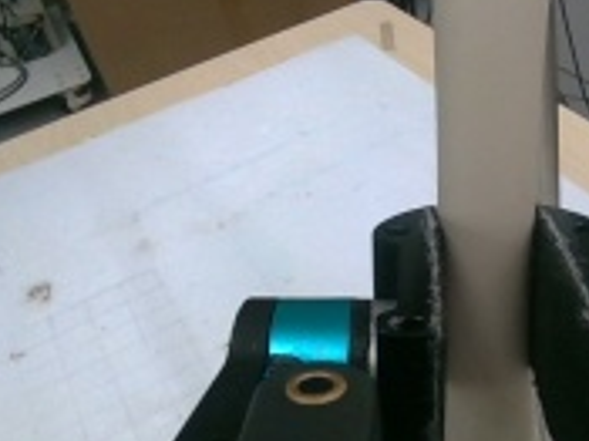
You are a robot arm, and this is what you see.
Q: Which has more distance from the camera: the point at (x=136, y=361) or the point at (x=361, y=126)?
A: The point at (x=361, y=126) is further.
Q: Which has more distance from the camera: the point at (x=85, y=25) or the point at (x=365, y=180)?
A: The point at (x=85, y=25) is further.
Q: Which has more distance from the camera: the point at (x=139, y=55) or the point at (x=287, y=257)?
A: The point at (x=139, y=55) is further.
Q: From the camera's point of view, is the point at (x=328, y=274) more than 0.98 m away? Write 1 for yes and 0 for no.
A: 0
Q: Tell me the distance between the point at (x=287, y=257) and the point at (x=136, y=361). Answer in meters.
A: About 0.112 m, straight-line.
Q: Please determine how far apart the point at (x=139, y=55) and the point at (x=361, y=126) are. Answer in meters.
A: Roughly 1.562 m.
